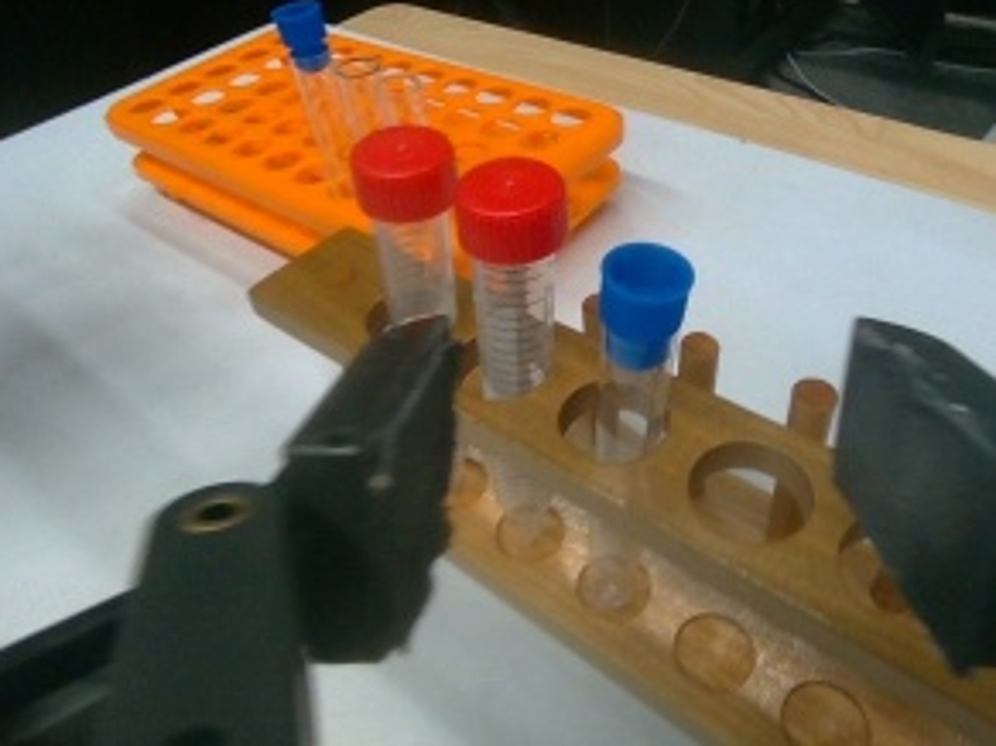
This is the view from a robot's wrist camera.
- What's the minimum gripper opening that fits around the blue cap at (648, 275)?
- I'd say 0.6in.
- How far is the blue cap at (648, 275) from where the picture was taken?
- Close to 5.1in.
- How long is the blue cap at (648, 275) in actual size?
- Looks like 0.9in.
